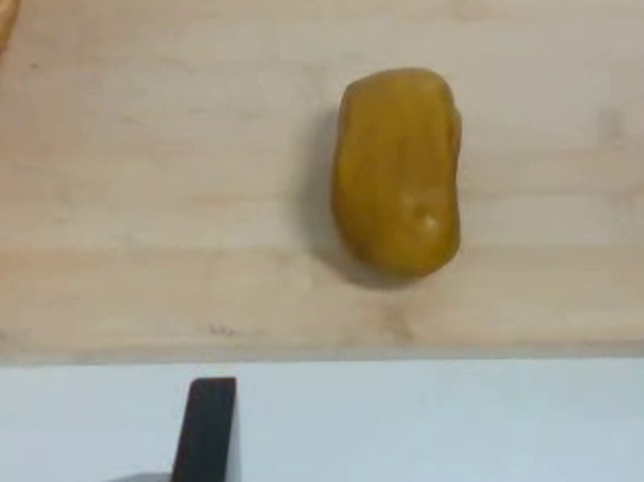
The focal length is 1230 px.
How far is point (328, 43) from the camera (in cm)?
58.3
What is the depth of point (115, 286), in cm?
51.8
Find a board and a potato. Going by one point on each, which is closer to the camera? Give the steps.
Board: at (264, 23), depth ~ 58.6 cm
Potato: at (395, 172), depth ~ 49.8 cm
Comparison: 49.8 < 58.6
Closer: potato
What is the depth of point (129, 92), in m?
0.56
